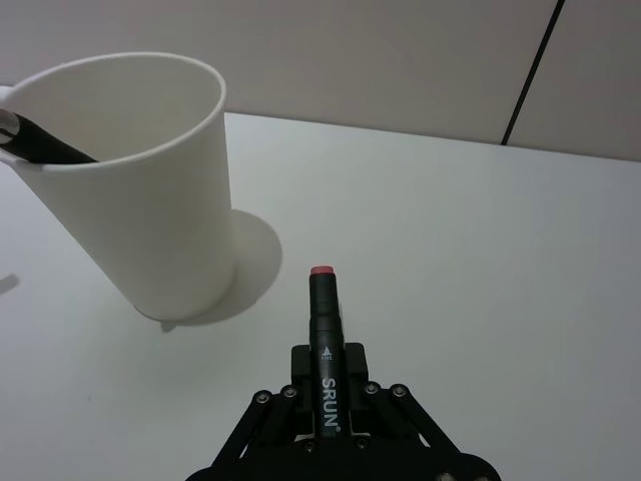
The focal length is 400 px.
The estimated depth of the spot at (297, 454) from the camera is 4.3in.
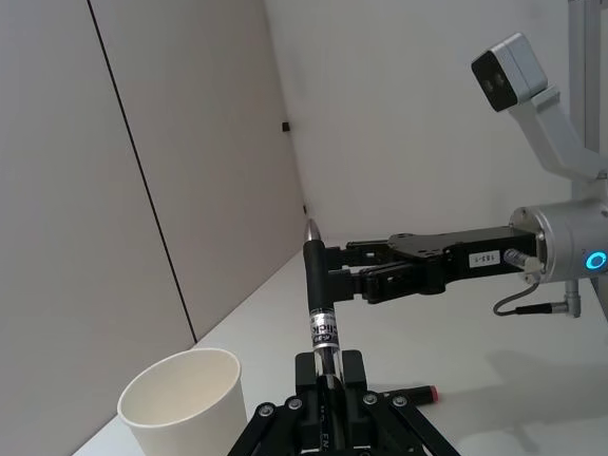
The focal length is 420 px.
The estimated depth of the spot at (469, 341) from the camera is 18.6in.
